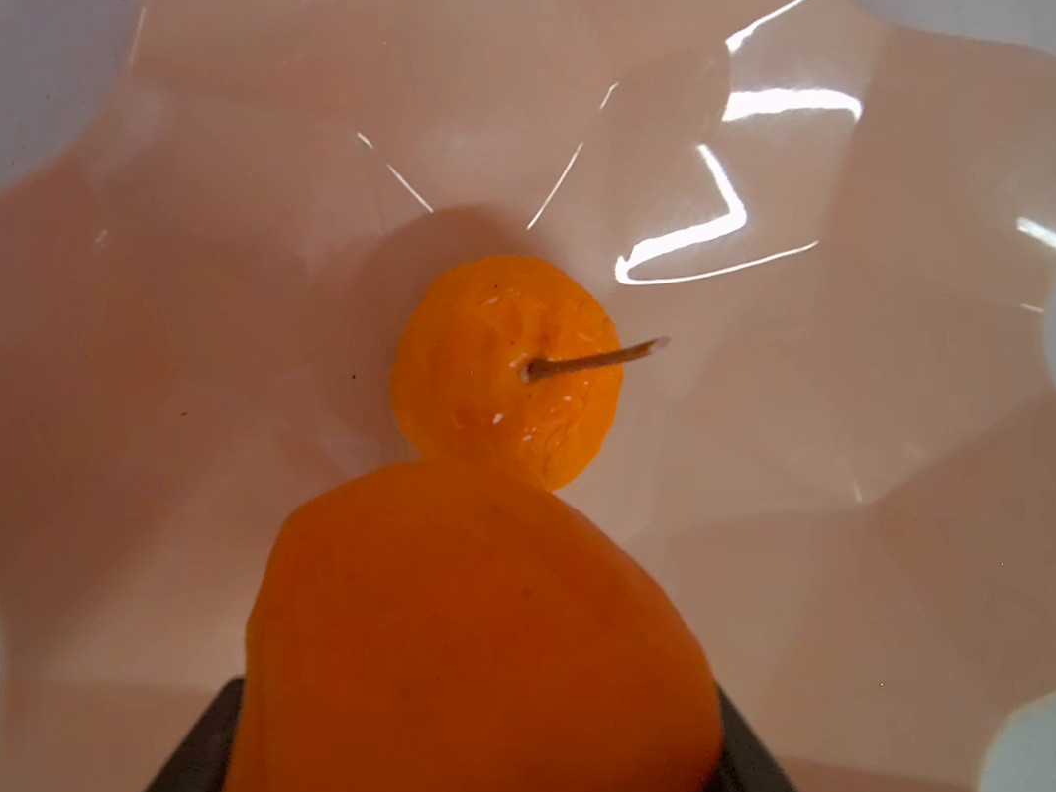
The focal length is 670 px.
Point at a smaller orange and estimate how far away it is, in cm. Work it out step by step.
Position in the image: (504, 311)
Edge pixels: (401, 336), (619, 394)
Size in pixels = √((619 - 401)² + (394 - 336)²) = 226 px
Physical size ≈ 5.1 cm
Distance from the camera = focal length · physical size / size in pixels = 670 · 5.1 / 226 = 15.1 cm
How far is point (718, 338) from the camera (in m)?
0.19
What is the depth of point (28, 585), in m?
0.12
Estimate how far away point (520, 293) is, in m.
0.14
